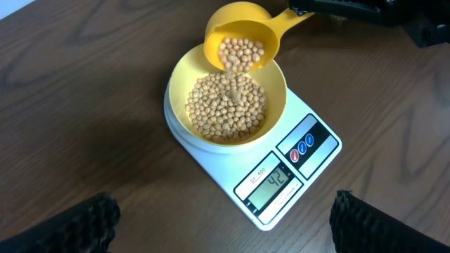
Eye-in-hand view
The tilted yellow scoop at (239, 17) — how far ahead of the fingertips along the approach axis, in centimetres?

Along the tool axis, the tilted yellow scoop at (239, 17) sits beyond the tool tip by 14.0 cm.

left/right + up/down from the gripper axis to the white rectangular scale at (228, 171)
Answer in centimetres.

The alignment correction needed for the white rectangular scale at (228, 171) in the tool frame is 0.2 cm to the right and 9.1 cm down.

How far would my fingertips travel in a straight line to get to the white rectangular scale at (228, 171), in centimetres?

The straight-line distance between the gripper tips and the white rectangular scale at (228, 171) is 17.3 cm.

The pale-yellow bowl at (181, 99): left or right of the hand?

Horizontally, the pale-yellow bowl at (181, 99) is offset from the gripper to the left.

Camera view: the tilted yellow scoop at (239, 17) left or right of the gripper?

For alignment with the tilted yellow scoop at (239, 17), the direction of travel is right.

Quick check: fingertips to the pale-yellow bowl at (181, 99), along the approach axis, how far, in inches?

Measured along the approach axis, the fingertips are short of the pale-yellow bowl at (181, 99) by 6.8 in.

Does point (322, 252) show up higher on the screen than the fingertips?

No.

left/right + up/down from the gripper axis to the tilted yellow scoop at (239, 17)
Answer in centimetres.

The alignment correction needed for the tilted yellow scoop at (239, 17) in the gripper frame is 1.1 cm to the right and 7.1 cm up.

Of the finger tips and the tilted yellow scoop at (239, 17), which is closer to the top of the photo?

The tilted yellow scoop at (239, 17) is closer to the top edge than the finger tips.

